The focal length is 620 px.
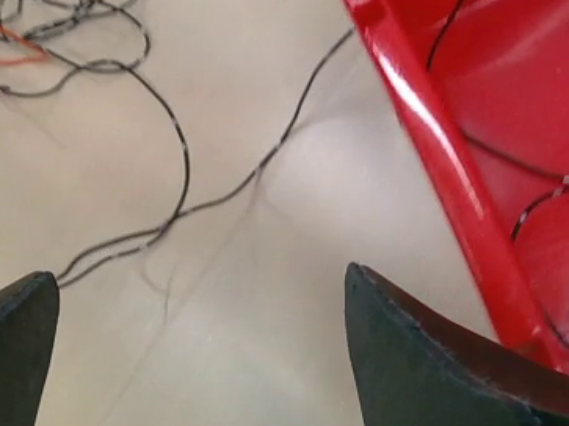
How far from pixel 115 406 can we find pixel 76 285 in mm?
55

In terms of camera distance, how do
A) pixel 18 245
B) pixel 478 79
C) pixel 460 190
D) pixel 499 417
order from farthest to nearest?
pixel 18 245 > pixel 478 79 > pixel 460 190 > pixel 499 417

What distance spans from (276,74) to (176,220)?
0.239 feet

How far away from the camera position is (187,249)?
25.3 centimetres

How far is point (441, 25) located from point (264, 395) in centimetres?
15.0

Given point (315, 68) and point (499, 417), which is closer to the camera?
point (499, 417)

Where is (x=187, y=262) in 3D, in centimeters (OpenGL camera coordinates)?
(-4.0, -2.0, -25.2)

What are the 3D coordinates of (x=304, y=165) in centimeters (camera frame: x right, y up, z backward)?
(0.7, 1.9, -24.3)

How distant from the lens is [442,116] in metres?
0.154

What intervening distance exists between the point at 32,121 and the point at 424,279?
0.642 feet

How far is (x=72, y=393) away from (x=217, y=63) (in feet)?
0.508

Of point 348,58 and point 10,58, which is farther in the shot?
point 10,58

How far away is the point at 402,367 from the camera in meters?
0.106

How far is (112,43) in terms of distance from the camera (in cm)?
28.2

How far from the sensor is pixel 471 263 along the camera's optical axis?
154mm

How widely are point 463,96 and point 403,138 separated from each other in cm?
2.5

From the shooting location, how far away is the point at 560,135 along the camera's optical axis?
21.3 cm

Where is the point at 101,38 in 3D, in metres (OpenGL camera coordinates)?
(-0.087, 0.083, -0.284)

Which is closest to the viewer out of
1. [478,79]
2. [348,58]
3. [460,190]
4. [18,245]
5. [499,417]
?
[499,417]

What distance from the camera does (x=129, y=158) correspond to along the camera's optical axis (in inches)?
10.60

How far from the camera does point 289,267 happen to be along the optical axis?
0.783ft

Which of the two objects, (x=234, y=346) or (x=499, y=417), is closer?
(x=499, y=417)

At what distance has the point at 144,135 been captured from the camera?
268 mm
